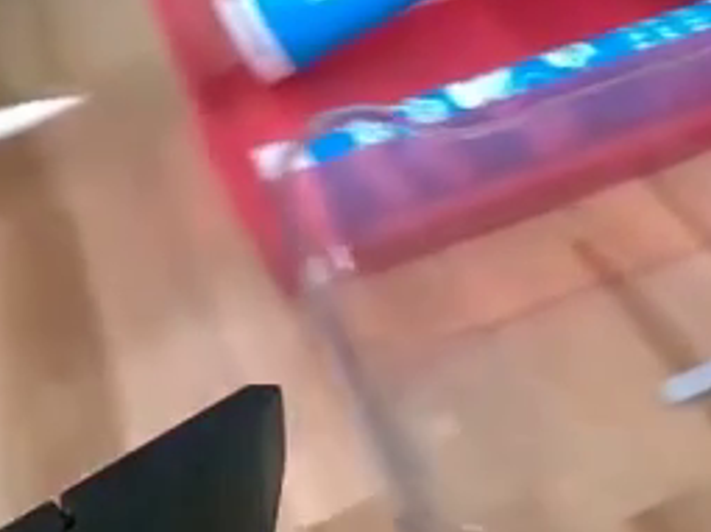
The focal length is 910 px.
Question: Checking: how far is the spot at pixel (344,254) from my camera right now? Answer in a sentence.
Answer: Along the camera's viewing axis, the spot at pixel (344,254) is 35.6 centimeters out.

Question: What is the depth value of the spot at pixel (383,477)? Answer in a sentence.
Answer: From the viewpoint of this photo, the spot at pixel (383,477) is 29.8 centimeters away.

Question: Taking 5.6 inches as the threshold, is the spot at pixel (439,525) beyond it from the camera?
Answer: yes

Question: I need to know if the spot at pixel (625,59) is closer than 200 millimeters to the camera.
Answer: no

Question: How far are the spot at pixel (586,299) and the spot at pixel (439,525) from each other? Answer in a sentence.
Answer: Between the spot at pixel (586,299) and the spot at pixel (439,525), the distance is 10.4 centimeters.

